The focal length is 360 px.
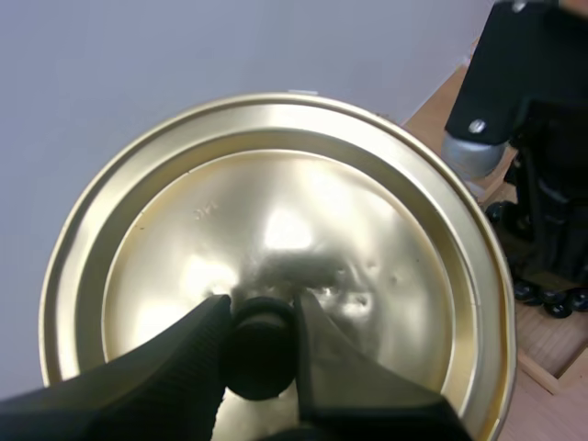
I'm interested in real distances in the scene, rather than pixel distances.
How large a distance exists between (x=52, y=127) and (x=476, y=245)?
24.8cm

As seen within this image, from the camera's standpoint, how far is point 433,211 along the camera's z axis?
0.13 metres

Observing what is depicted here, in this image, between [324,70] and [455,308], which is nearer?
[455,308]

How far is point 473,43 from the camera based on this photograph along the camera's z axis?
0.50 metres

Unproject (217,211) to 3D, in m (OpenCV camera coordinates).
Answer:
(-0.032, -0.003, 0.139)

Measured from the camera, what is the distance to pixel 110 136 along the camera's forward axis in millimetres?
249

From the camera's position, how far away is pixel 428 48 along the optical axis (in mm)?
439

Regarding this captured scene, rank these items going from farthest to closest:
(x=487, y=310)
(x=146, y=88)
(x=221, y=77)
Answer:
1. (x=221, y=77)
2. (x=146, y=88)
3. (x=487, y=310)

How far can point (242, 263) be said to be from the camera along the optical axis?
0.14m

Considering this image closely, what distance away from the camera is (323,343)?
3.24 inches

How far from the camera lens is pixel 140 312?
0.462 ft

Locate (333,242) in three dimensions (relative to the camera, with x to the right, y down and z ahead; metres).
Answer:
(0.012, 0.008, 0.136)

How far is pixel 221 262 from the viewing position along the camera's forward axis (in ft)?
0.45

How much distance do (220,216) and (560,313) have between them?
325 mm

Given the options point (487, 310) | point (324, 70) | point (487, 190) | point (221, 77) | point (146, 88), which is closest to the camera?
point (487, 310)

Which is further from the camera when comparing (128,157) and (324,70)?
(324,70)

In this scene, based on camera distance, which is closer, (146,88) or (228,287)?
(228,287)

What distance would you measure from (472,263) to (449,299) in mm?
17

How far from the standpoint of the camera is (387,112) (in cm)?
45.7

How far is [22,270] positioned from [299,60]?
279 millimetres

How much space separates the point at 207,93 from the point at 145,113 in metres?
0.05

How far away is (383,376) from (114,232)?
0.382 feet

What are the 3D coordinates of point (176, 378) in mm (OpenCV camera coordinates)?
(-26, 34, 76)
